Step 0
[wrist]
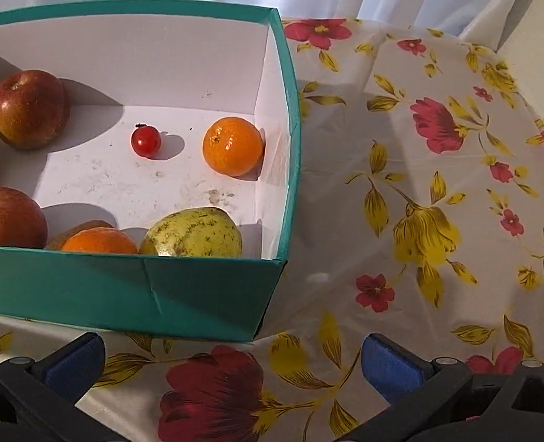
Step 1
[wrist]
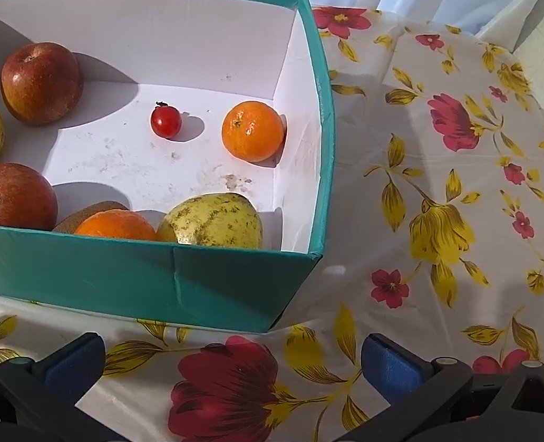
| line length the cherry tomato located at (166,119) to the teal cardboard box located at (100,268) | 16.0cm |
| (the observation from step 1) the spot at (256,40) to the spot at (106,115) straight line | 13.4cm |
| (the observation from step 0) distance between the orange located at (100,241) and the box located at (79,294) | 2.9cm |
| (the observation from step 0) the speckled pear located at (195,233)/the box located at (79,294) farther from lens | the speckled pear |
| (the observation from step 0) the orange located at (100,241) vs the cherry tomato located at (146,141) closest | the orange |
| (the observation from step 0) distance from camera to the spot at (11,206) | 20.3cm |
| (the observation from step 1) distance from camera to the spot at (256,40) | 28.0cm |
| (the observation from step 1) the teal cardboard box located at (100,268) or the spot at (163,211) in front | the teal cardboard box located at (100,268) |
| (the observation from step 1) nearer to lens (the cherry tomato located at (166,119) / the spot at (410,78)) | the cherry tomato located at (166,119) |
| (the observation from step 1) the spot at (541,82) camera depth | 46.0cm |
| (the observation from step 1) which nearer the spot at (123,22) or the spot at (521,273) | the spot at (123,22) |
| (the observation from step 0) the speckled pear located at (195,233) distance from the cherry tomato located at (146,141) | 11.7cm |
